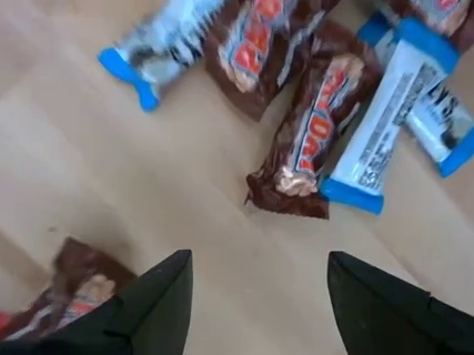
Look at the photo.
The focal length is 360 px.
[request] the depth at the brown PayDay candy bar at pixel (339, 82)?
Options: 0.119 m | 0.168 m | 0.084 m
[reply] 0.168 m
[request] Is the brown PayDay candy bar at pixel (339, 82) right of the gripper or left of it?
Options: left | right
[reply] right
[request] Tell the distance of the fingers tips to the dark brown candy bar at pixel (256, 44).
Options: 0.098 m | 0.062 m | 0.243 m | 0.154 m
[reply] 0.098 m
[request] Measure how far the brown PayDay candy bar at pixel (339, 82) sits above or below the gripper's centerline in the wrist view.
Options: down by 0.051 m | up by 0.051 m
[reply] up by 0.051 m
